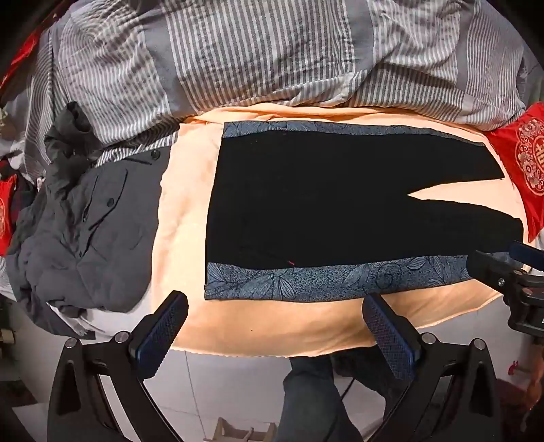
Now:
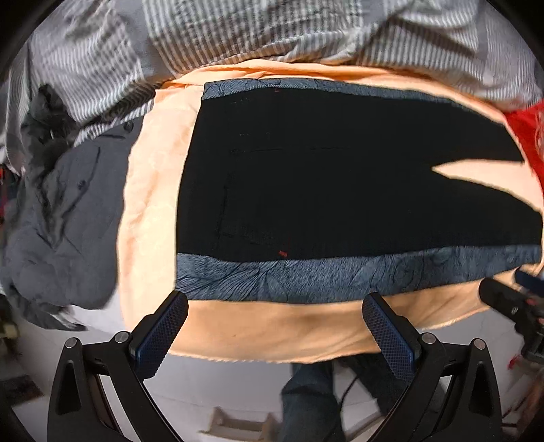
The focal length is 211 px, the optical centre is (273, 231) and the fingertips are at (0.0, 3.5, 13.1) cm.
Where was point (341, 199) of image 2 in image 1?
[335, 222]
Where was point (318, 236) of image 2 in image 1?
[317, 249]
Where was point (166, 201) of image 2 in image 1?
[196, 221]
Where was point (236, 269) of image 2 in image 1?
[256, 275]
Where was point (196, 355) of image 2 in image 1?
[213, 353]
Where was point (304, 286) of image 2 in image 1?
[307, 286]
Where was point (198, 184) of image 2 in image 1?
[222, 207]
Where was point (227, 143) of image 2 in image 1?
[246, 177]
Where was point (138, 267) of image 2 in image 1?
[170, 274]
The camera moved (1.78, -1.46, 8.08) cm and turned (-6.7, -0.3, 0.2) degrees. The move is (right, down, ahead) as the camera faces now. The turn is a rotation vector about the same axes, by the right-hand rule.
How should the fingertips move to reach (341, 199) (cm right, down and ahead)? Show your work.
In image 1: (335, 222)
Lens distortion: small
With the camera's turn undone = (335, 222) rotated by (6.7, 0.3, -0.2) degrees = (337, 197)
Shift in x = 337 - 341 = -4 px, too small to triangulate
Depth by eye: about 24.1 cm
Right of the camera: about 8.1 cm
Down from the camera: about -3.8 cm
From the fingertips = (right, down, depth) - fingertips = (8.1, -3.8, 24.1) - (0.0, 3.5, 13.1) = (8.1, -7.3, 11.0) cm
Between the fingers? no
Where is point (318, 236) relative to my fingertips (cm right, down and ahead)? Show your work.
In image 1: (317, 249)
Lens distortion: too large to triangulate
Depth by eye: about 23.3 cm
Right of the camera = (x - centre x) * depth / focal length = (318 - 273) * 23.3 / 211 = 5.0 cm
Down from the camera = (y - centre y) * depth / focal length = (236 - 231) * 23.3 / 211 = 0.6 cm
From the fingertips = (right, down, depth) - fingertips = (5.0, 0.6, 23.3) - (0.0, 3.5, 13.1) = (5.0, -2.9, 10.2) cm
Between the fingers? no
